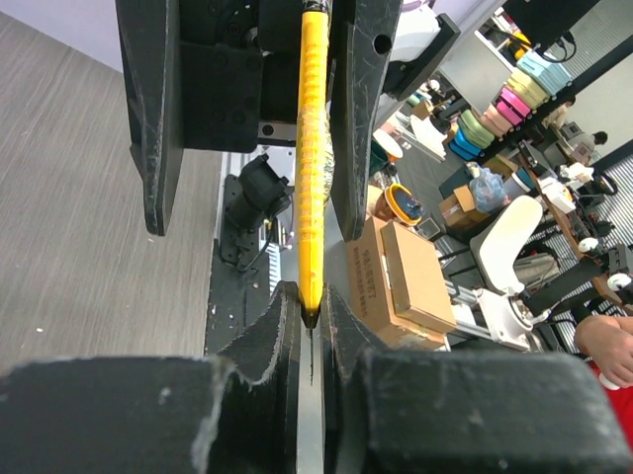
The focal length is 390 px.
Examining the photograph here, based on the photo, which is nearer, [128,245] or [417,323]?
[128,245]

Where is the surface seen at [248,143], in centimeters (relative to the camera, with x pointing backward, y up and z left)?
(-20.1, 4.9, 3.5)

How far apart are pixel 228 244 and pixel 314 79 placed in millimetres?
540

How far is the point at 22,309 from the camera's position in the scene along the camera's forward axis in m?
0.42

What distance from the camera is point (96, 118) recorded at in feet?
2.07

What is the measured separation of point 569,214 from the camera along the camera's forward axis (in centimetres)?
293.1

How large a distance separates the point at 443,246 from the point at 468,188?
713 millimetres

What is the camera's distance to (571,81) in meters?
4.50

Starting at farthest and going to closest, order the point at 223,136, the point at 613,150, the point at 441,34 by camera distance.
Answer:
the point at 613,150 → the point at 441,34 → the point at 223,136

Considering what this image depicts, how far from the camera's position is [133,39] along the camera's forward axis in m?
0.13

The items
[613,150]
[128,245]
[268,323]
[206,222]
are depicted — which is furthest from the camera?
[613,150]

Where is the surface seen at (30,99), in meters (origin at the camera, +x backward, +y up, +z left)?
(-0.573, 0.209, 0.428)

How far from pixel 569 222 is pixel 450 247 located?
0.89 meters

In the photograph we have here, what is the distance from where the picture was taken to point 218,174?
73.9cm

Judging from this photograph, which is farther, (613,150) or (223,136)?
(613,150)

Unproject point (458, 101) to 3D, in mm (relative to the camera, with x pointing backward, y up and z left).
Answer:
(-1429, 511, -522)

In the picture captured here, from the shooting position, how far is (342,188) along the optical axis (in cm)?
15.0

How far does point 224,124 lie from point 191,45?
0.123ft

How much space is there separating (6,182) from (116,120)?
0.712 feet

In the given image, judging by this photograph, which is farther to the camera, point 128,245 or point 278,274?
point 278,274

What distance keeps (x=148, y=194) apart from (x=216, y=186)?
2.005 ft

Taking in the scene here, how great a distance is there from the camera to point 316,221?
13.0 cm

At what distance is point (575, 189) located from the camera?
3.31 metres
